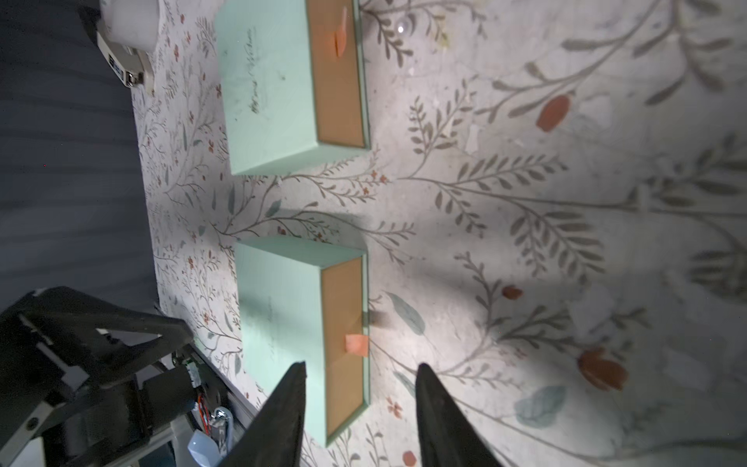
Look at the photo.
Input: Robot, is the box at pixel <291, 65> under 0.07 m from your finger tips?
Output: No
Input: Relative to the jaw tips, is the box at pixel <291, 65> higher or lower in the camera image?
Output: Higher
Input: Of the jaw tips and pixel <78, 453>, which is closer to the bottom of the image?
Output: Pixel <78, 453>
